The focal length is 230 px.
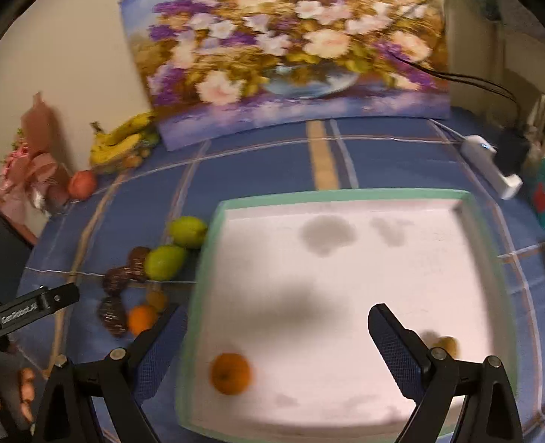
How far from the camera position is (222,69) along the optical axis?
0.330 metres

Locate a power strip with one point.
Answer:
[492, 165]

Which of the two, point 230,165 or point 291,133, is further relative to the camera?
point 291,133

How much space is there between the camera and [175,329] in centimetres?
8.6

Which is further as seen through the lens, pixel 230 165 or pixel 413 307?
pixel 230 165

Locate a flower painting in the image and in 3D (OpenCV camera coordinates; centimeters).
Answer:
[288,59], at (2.4, -27.1, 31.2)

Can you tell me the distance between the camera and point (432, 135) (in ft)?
0.992

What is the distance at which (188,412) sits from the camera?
131 millimetres

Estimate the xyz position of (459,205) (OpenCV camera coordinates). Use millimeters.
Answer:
(216, -24, 201)

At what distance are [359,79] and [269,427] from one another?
1.555ft

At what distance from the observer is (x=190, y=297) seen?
218 mm

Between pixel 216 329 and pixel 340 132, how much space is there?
1.073 feet

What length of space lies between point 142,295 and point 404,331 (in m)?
0.264

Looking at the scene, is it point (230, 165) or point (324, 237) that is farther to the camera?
point (230, 165)

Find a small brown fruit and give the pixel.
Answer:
(445, 344)

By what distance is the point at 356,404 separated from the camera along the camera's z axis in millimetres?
125

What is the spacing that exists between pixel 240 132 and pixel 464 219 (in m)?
0.385

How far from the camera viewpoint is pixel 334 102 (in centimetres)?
35.3

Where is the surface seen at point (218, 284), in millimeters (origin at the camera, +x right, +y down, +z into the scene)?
(-54, 62, 218)

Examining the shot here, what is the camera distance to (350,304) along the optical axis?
17.8cm
